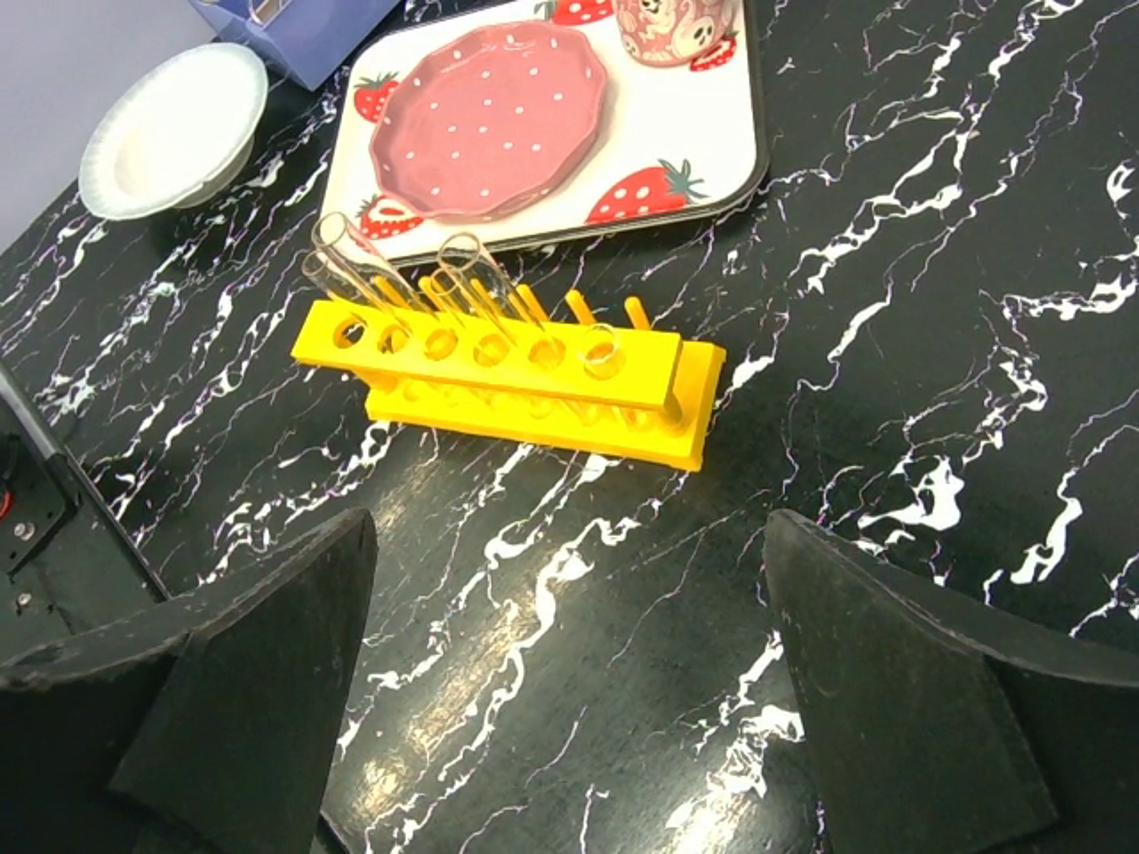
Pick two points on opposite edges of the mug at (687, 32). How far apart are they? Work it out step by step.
Real span: about 7.4 cm
Edges: (622, 32), (723, 32)
Span in the image = 723 - 622 = 101 px
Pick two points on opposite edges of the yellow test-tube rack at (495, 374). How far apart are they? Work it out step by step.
Real span: about 24.8 cm
Edges: (303, 327), (715, 392)
Span in the image = sqrt((715 - 303)^2 + (392 - 327)^2) = 417 px
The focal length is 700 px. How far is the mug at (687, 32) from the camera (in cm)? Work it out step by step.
Depth = focal length * real span / span in the image = 700 * 7.4 / 101 = 51.3 cm
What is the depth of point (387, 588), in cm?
43.8
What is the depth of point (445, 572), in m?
0.430
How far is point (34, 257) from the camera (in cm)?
69.8
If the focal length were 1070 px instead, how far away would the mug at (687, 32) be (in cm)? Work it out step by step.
Depth = focal length * real span / span in the image = 1070 * 7.4 / 101 = 78.4 cm
